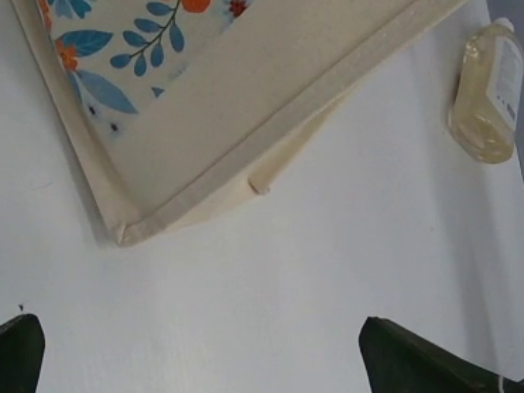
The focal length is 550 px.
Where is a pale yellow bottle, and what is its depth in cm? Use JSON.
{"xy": [487, 94], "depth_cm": 59.6}
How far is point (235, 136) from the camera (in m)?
0.274
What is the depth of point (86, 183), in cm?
34.1
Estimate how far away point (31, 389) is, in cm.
14.2
